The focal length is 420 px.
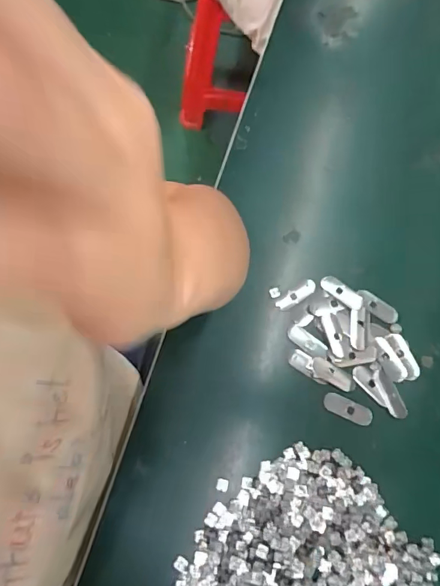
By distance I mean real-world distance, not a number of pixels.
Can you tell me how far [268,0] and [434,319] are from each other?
74.2 centimetres

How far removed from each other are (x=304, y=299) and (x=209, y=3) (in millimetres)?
1061

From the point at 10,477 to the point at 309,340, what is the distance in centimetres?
29.7

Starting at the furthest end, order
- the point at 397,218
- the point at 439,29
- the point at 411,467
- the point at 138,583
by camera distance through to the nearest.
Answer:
the point at 439,29 > the point at 397,218 > the point at 411,467 > the point at 138,583

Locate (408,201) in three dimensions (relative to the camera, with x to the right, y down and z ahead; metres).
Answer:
(0.234, -0.114, 0.521)

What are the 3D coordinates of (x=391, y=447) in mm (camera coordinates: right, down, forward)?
(170, 153, 417)

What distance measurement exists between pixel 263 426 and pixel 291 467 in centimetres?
4.5

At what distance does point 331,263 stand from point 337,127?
7.13 inches

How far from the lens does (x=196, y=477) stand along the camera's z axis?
401 mm

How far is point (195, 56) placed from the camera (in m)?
1.306

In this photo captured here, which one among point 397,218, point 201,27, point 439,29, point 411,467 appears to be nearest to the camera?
point 411,467

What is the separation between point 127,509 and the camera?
38.7cm

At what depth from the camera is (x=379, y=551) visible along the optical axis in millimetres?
389

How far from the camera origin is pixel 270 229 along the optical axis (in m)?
0.486

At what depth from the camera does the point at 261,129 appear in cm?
52.4

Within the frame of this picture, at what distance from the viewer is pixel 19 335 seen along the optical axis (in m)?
0.268

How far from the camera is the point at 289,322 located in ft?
1.486

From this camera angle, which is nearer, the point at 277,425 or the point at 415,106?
the point at 277,425

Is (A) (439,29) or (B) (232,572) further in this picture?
(A) (439,29)

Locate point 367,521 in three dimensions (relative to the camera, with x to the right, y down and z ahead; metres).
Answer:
(0.138, 0.214, 0.394)

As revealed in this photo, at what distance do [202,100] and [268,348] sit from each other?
0.996 meters

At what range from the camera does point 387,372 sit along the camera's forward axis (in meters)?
0.443

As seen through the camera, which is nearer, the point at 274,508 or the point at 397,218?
the point at 274,508
